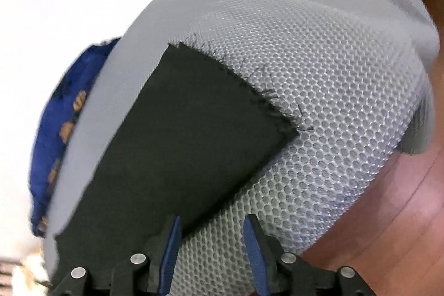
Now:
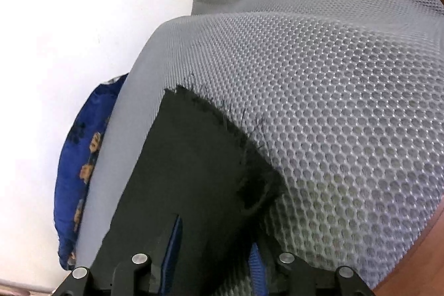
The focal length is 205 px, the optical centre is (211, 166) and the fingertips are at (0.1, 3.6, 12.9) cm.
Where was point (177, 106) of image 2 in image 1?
[181, 57]
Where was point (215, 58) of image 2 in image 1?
[217, 23]
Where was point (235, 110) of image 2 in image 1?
[234, 61]
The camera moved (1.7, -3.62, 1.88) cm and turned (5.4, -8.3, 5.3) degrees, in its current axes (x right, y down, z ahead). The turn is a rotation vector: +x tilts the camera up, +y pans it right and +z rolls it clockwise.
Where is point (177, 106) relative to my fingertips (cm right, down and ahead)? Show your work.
Match in image 1: (181, 57)
Lens distortion: too large to triangulate
Depth: about 19.7 cm
Right of the camera: about -3.4 cm
Down from the camera: about -5.9 cm
From the fingertips = (right, down, depth) - fingertips = (-3.4, -5.9, 19.7) - (0.1, 3.6, 12.9) = (-3.5, -9.5, 6.8) cm
Between the fingers? no
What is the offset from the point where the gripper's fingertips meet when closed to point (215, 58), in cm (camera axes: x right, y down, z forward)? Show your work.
Match in image 1: (217, 23)
Lens distortion: too large to triangulate
Depth: about 18.1 cm
Right of the camera: about 0.4 cm
Down from the camera: about -10.5 cm
From the fingertips = (right, down, depth) - fingertips = (0.4, -10.5, 18.1) - (0.1, 3.6, 12.9) = (0.3, -14.1, 5.2) cm
Between the fingers? no
